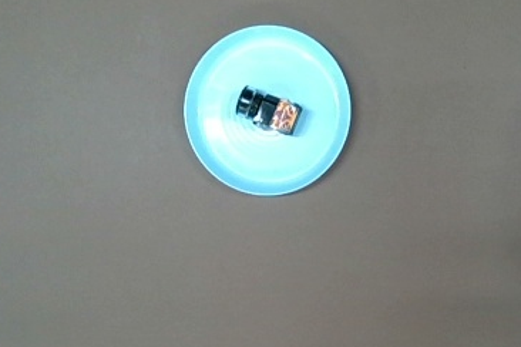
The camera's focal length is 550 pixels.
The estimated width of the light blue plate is 185 mm.
